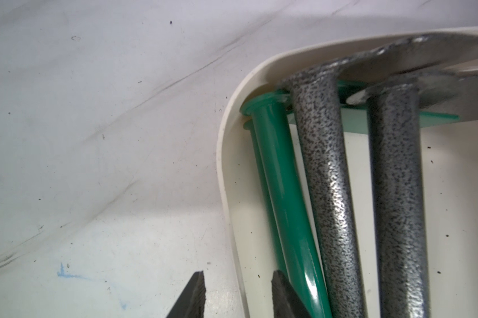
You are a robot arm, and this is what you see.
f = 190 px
1. How far off is the speckled grey metal hoe at pixel column 433, row 50 from whoever took this picture? A rough figure will do.
8 centimetres.
2. How far does the speckled grey metal hoe at pixel column 433, row 50 sit to either side of the jaws? A rough figure will do.
Right 8 centimetres.
